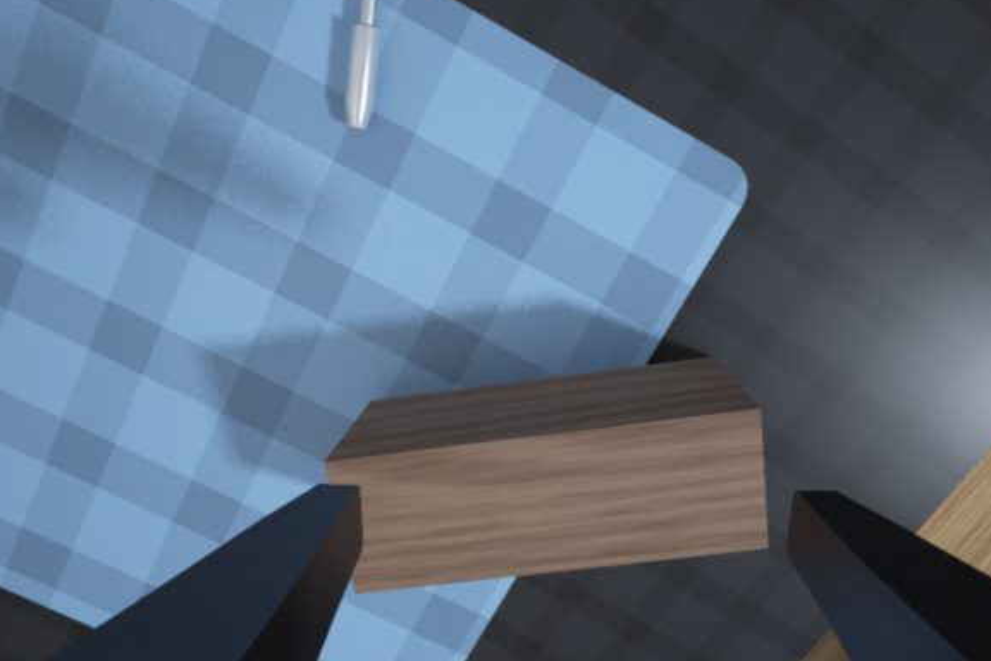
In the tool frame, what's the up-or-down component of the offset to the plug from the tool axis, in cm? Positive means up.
+10.2
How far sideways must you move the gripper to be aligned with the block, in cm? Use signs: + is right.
-0.2
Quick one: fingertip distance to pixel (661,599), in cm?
16.9
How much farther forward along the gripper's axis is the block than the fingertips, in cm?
6.4
